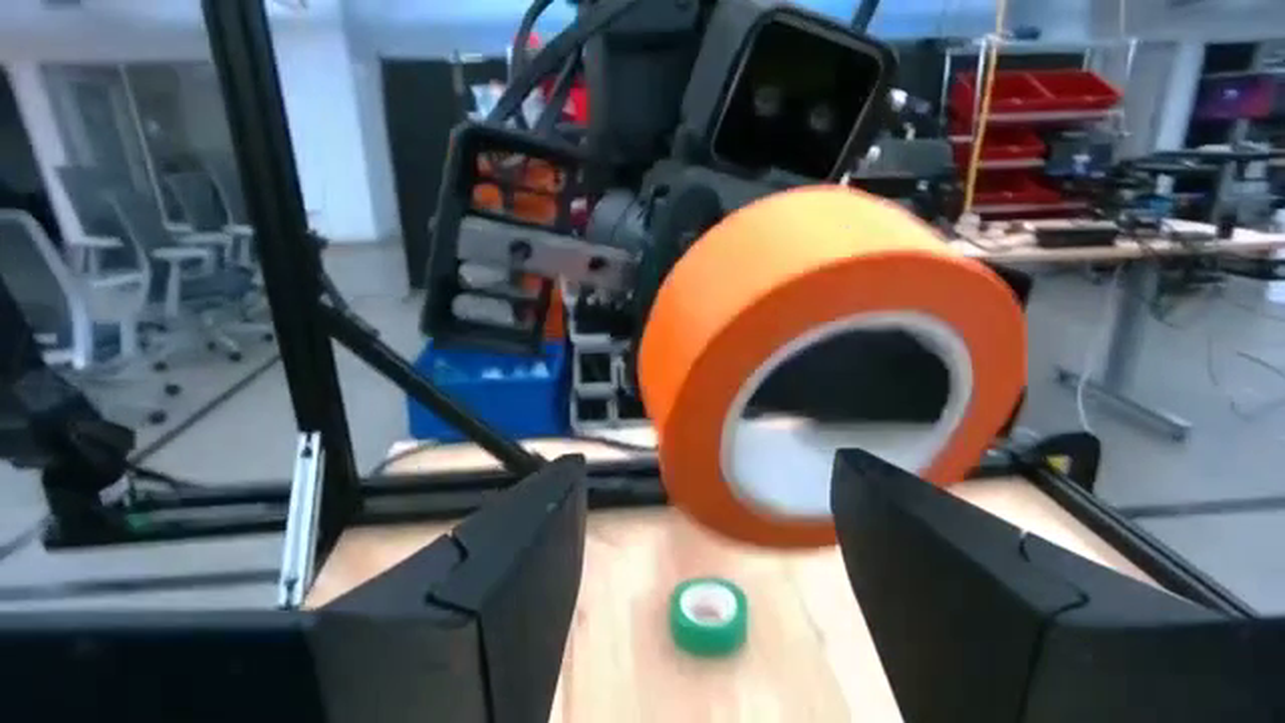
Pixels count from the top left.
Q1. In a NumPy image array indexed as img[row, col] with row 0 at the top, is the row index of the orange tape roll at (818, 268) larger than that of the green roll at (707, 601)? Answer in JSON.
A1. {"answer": "no"}

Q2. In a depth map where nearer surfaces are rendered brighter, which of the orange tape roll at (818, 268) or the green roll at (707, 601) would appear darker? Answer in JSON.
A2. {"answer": "the green roll"}

